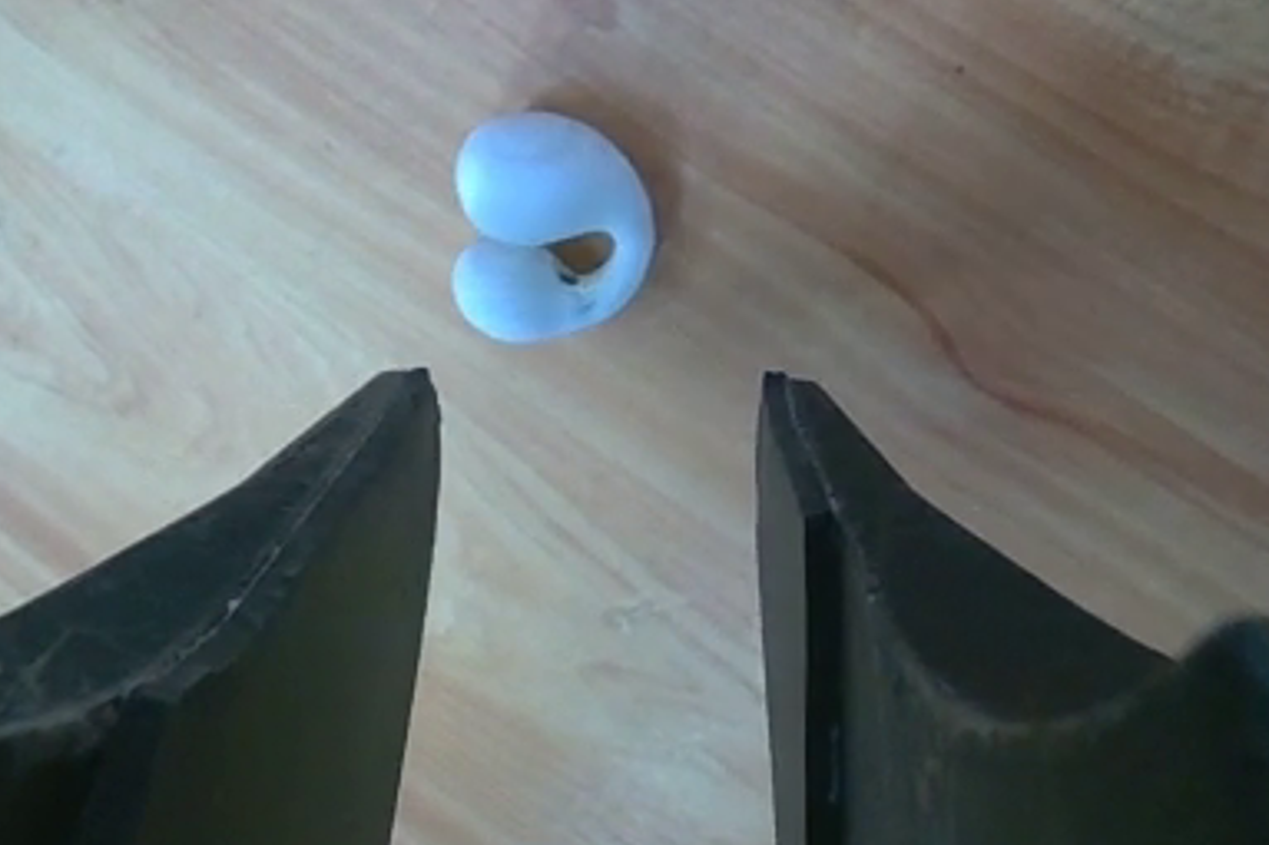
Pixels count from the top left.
Input: Give your best guess for how wide the white earbud at (x=548, y=180) is. Tell me briefly.
Output: Something like 0.020 metres.
